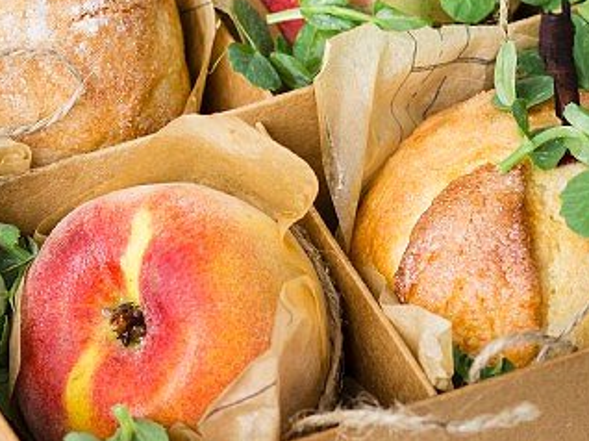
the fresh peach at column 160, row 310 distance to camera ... 90.4 cm
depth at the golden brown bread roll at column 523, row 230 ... 91.4 cm
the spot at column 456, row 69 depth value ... 96.9 cm
